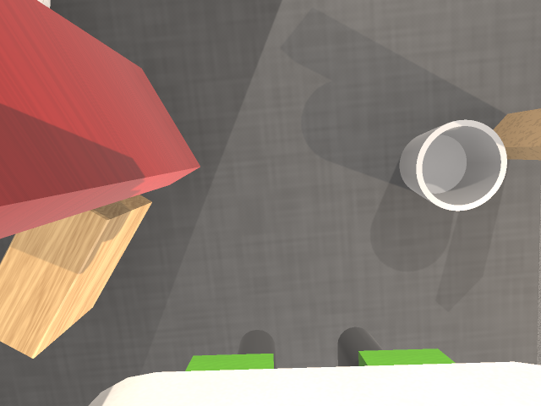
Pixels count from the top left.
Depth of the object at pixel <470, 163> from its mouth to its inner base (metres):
0.026 metres
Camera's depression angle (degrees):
82 deg
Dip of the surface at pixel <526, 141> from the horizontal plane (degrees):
90 deg
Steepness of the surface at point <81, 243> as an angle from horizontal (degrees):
0 deg
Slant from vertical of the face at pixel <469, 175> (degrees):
8 deg
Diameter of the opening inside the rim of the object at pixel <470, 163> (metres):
0.041 metres
